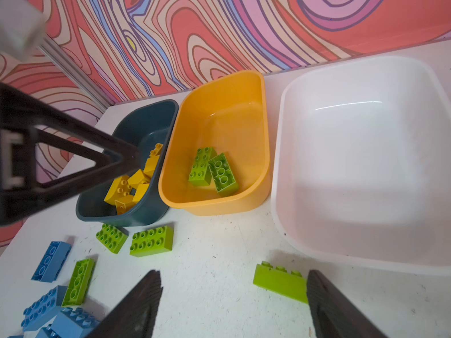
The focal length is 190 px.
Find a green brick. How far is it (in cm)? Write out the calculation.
Pixel: (200, 177)
Edge pixels: (198, 186), (206, 147)
Size in pixels = sqrt((206 - 198)**2 + (186 - 147)**2) = 40 px
Real size ~ 6.8 cm
Distance from the camera = focal length * real size / size in pixels = 190 * 6.8 / 40 = 32.3 cm
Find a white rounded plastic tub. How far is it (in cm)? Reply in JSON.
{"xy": [384, 198], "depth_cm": 22.1}
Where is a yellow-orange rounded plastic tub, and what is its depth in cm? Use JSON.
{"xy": [222, 117], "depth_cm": 40.6}
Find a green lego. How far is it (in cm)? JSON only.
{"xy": [273, 279], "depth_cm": 19.5}
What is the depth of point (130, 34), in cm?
48.9
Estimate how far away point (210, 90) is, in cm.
38.2
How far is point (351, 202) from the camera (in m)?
0.232
